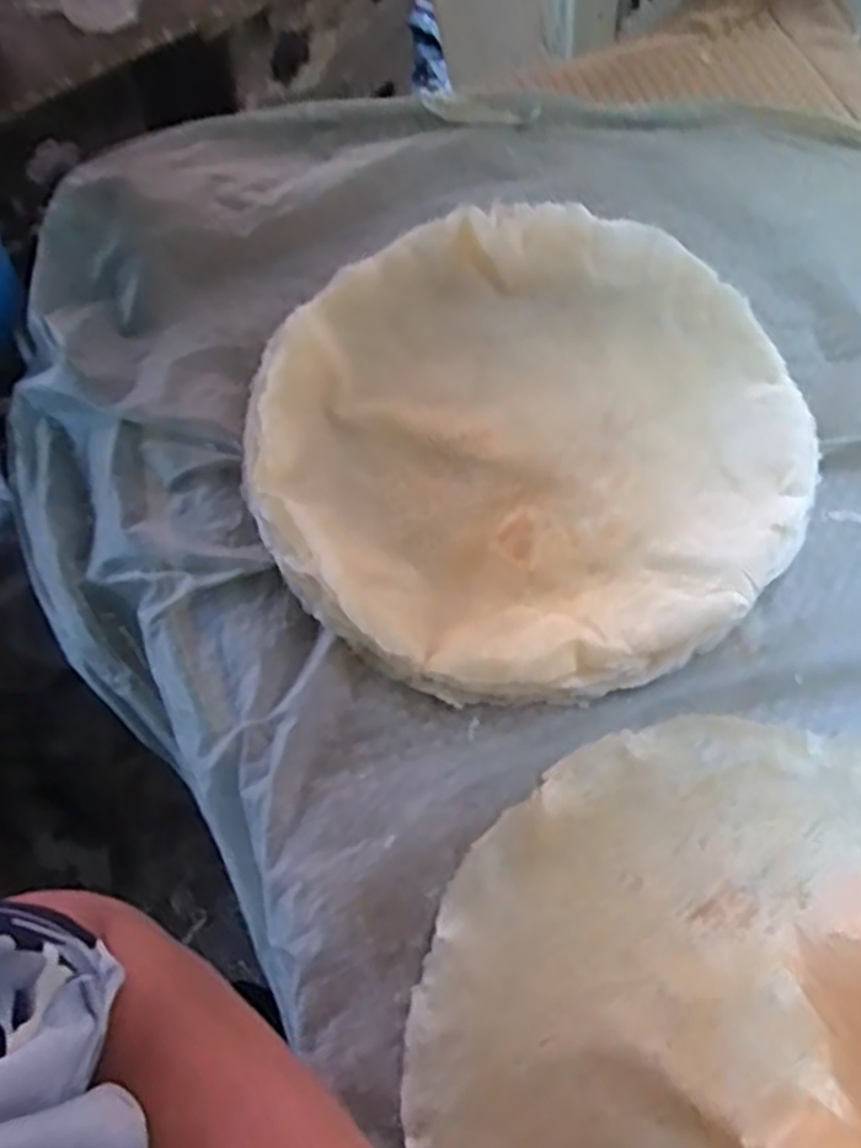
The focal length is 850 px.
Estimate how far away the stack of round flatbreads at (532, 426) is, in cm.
55.5
